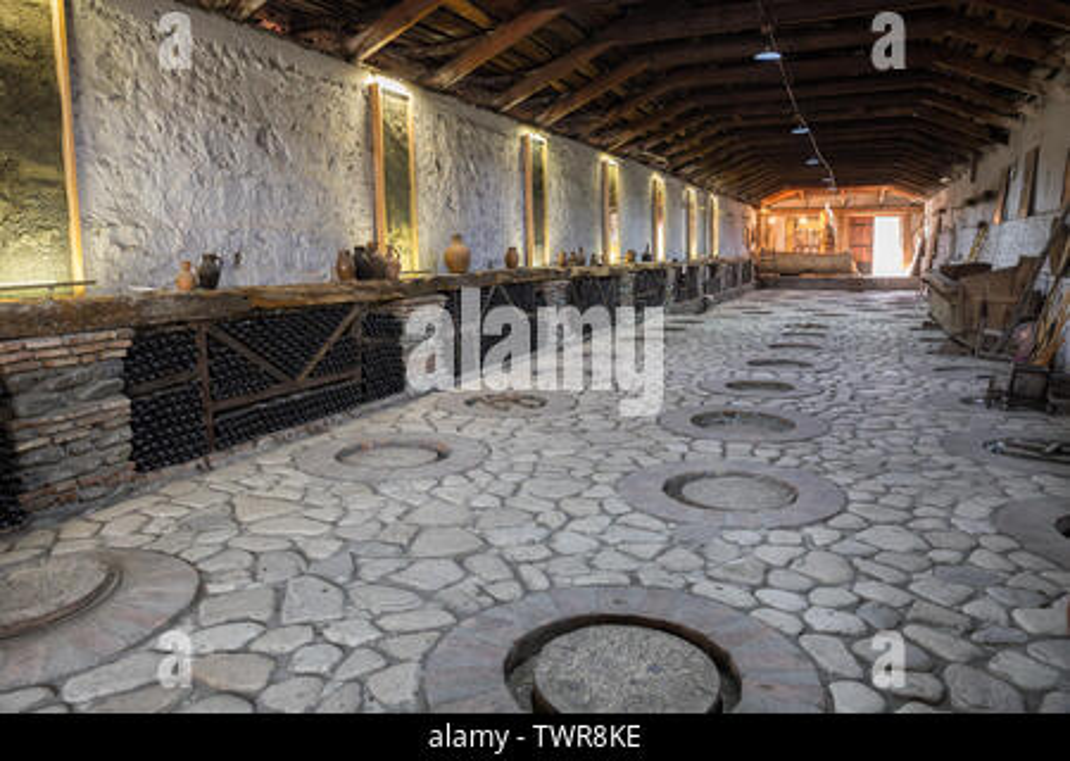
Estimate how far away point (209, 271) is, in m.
5.941
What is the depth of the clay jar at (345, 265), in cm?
764.8
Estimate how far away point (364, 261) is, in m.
7.809
